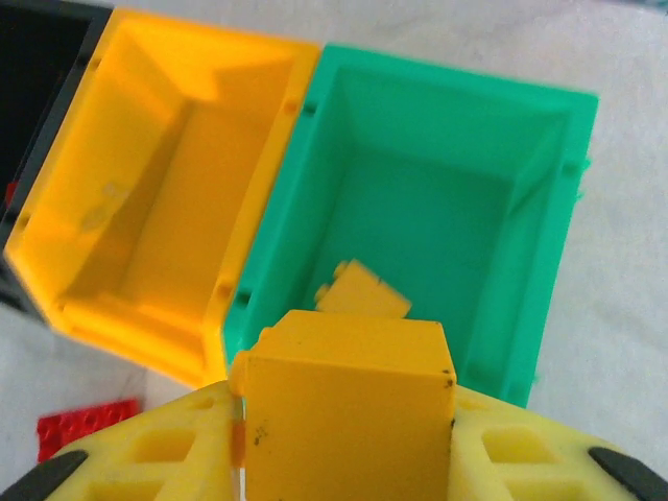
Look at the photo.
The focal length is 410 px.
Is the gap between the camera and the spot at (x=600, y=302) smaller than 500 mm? Yes.
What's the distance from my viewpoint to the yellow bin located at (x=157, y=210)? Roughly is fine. 275 mm.
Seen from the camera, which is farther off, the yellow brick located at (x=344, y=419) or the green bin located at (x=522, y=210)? The green bin.
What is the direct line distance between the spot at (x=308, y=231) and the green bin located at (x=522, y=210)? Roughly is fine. 109 mm.
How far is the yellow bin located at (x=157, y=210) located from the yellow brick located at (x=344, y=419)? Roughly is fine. 243 mm.
